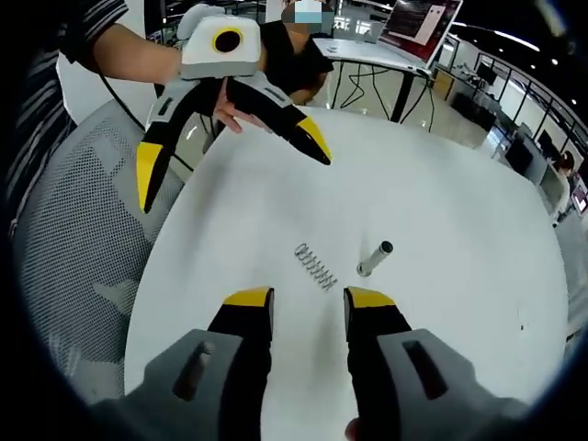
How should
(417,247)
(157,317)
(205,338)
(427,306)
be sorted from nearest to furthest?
(205,338), (157,317), (427,306), (417,247)

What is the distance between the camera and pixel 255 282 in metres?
0.179

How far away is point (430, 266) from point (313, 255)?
5.97 inches

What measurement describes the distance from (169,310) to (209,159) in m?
0.234

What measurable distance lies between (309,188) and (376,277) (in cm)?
14.1

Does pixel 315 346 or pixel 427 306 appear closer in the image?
pixel 315 346

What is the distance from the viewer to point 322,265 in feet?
0.644

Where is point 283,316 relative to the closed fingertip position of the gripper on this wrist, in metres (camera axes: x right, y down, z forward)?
(-0.021, 0.034, 0.035)

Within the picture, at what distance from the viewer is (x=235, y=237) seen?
0.679 feet

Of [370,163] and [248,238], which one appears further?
[370,163]

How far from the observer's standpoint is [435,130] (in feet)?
6.170

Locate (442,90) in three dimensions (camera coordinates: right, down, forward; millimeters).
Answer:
(3019, -2619, 2737)

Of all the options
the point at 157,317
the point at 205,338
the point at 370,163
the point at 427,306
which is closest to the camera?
the point at 205,338

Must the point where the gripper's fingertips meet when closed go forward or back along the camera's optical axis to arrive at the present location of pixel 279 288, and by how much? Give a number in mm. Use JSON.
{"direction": "forward", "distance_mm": 53}

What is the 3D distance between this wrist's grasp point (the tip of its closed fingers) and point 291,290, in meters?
0.055

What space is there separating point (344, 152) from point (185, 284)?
307 mm

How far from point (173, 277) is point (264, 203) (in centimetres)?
14.2

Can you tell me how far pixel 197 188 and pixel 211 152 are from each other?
88 millimetres

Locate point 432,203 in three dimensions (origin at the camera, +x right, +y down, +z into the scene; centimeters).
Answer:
(21.4, -1.4, 26.9)

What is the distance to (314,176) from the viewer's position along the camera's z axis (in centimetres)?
27.6

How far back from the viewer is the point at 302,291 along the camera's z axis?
7.00 inches

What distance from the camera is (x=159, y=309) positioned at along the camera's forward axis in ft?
0.471

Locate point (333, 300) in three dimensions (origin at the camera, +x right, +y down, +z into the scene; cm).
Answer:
(3.0, 8.6, 17.4)

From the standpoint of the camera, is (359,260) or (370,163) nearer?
(359,260)

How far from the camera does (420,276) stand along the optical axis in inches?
7.60

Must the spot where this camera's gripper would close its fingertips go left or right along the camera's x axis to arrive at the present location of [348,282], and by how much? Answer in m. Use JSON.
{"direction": "right", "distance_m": 0.044}

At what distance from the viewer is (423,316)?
162 millimetres
